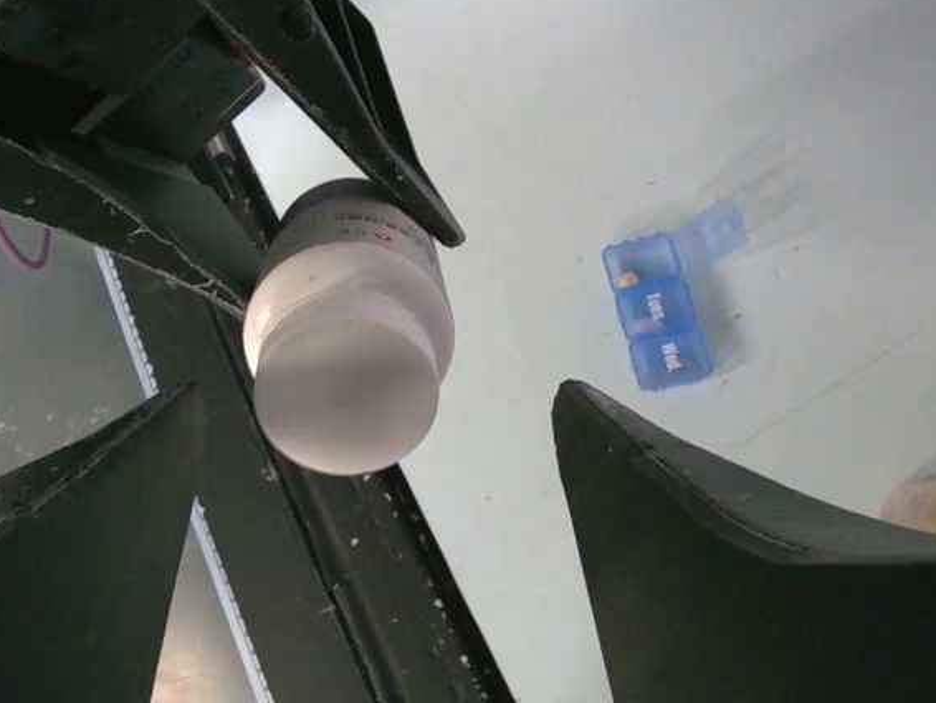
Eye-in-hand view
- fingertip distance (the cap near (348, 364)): 1 centimetre
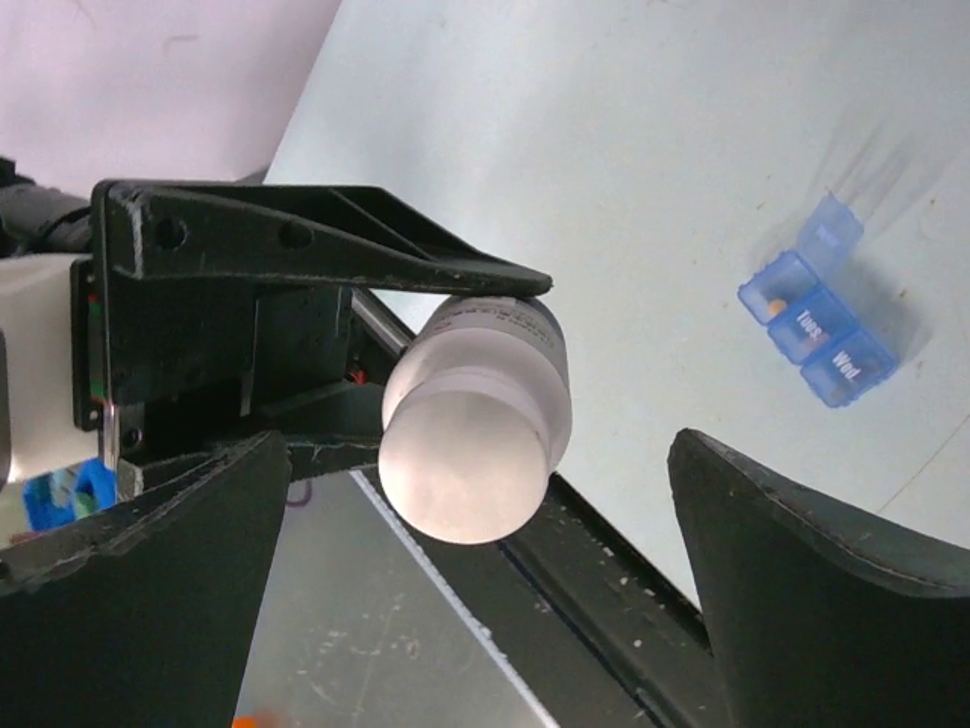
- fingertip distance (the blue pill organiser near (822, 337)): 27 centimetres
